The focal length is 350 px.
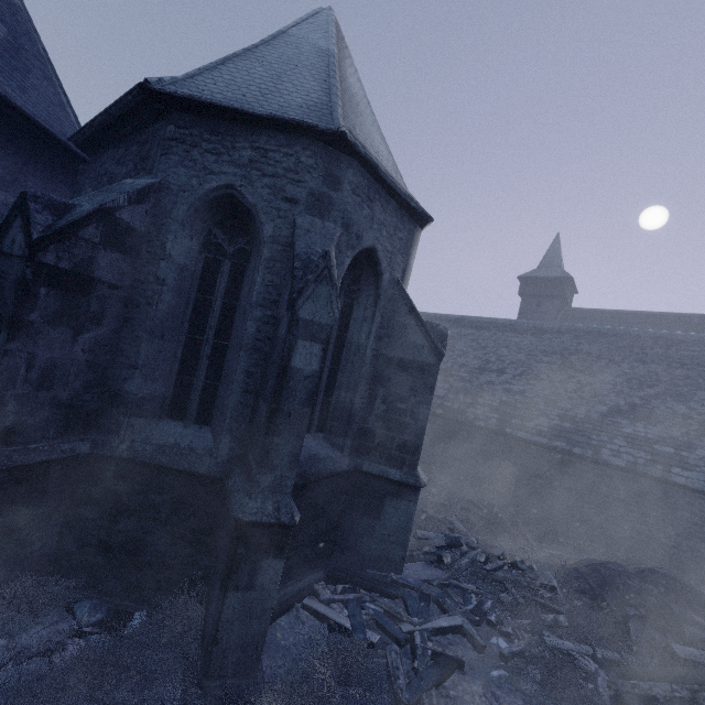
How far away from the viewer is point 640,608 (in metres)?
7.46

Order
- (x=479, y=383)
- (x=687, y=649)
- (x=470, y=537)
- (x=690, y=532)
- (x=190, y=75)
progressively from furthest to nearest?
(x=479, y=383) > (x=690, y=532) > (x=470, y=537) > (x=687, y=649) > (x=190, y=75)

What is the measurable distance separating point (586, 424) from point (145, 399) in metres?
15.2

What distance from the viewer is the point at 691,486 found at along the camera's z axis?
10977mm

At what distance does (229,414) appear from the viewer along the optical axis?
507 cm

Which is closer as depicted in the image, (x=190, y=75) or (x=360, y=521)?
(x=190, y=75)

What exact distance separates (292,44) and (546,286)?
3006cm

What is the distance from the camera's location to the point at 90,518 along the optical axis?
4812 mm

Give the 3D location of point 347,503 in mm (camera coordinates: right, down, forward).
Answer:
(-98, 3006, 6996)

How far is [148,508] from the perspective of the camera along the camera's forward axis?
15.9ft

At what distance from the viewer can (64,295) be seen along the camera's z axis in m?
4.32

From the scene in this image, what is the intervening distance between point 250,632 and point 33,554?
302 centimetres

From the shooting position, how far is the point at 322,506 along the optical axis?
6.29 meters

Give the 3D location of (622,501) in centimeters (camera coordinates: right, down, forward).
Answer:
(927, 511, 1208)

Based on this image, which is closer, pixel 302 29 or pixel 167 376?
pixel 167 376

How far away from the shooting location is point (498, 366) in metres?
18.4

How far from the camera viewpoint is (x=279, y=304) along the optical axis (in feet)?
16.8

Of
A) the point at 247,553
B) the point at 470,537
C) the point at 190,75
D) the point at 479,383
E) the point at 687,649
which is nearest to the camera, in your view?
the point at 247,553

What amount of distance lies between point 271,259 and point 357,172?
2.03m

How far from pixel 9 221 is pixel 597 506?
1667 cm

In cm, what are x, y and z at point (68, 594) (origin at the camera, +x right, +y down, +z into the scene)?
(-374, 319, 465)

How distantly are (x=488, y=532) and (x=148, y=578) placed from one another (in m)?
9.28

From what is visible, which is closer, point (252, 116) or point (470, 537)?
point (252, 116)
